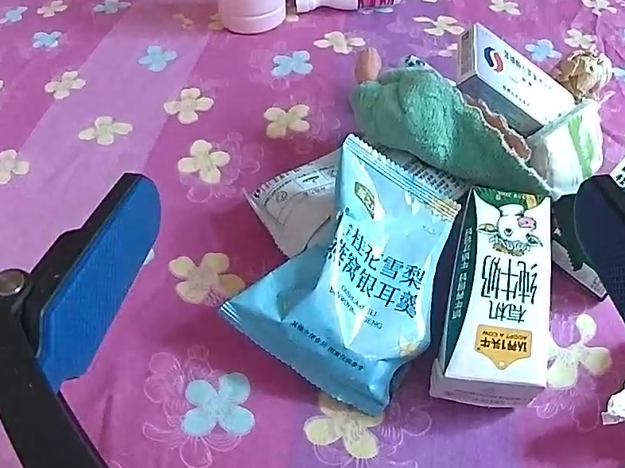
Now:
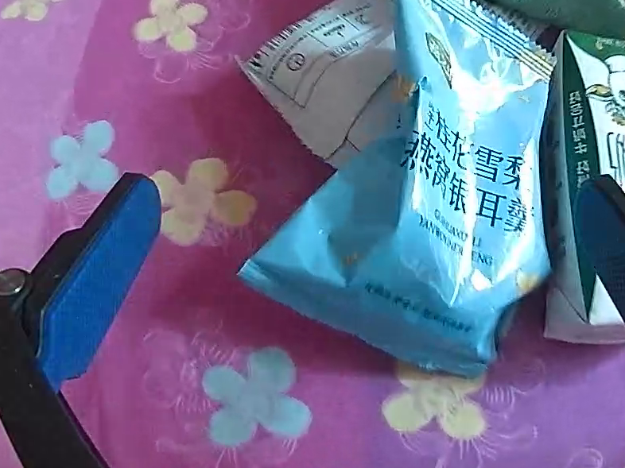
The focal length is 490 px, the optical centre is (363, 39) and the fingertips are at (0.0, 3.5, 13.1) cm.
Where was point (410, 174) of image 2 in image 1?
[328, 261]
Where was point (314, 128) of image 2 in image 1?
[287, 239]
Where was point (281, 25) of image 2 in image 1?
[278, 172]
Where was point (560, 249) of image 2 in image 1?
[440, 330]
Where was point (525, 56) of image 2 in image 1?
[435, 203]
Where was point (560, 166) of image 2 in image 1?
[451, 276]
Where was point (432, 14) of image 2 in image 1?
[364, 171]
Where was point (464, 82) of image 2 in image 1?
[383, 215]
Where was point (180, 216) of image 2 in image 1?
[192, 286]
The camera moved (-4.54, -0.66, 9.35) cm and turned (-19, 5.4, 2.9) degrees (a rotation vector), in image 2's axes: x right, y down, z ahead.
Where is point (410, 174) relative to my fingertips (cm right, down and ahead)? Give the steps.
Same point in image 1: (328, 261)
Lens distortion: large, but it mostly cancels out here
With the camera's turn undone = (328, 261) rotated by (19, -5.4, -2.9) degrees = (292, 89)
Disparity in x = 292 − 410 = -118 px
Pixels from centre = 292 − 363 = -71 px
Depth = (focal length × move right − pixels from centre × move ahead) / disparity = (490 × (-4.54) − (-71) × 9.35) / (-118) = (-2224.6 − (-663.85)) / (-118) = -1560.75 / (-118) = 13.2 cm
Right of the camera = (x − centre x) × depth / focal length = (410 − 363) × 13.2 / 490 = 1.3 cm
Down from the camera = (y − centre y) × depth / focal length = (174 − 39) × 13.2 / 490 = 3.6 cm
Offset = (right, down, depth) − fingertips = (1.3, 3.6, 13.2) − (0.0, 3.5, 13.1) = (1.3, 0.1, 0.1) cm
Between the fingers? yes
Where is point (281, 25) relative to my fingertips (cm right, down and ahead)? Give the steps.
Same point in image 1: (278, 172)
Lens distortion: small
With the camera's turn undone = (278, 172) rotated by (19, -5.4, -2.9) degrees = (236, 12)
Disparity in x = 236 − 281 = -45 px
Pixels from centre = 236 − 363 = -127 px
Depth = (focal length × move right − pixels from centre × move ahead) / disparity = (490 × (-4.54) − (-127) × 9.35) / (-45) = (-2224.6 − (-1187.45)) / (-45) = -1037.15 / (-45) = 23.0 cm
Right of the camera = (x − centre x) × depth / focal length = (281 − 363) × 23.0 / 490 = -3.8 cm
Down from the camera = (y − centre y) × depth / focal length = (25 − 39) × 23.0 / 490 = -0.7 cm
Offset = (right, down, depth) − fingertips = (-3.8, -0.7, 23.0) − (0.0, 3.5, 13.1) = (-3.8, -4.2, 9.9) cm
Between the fingers? no
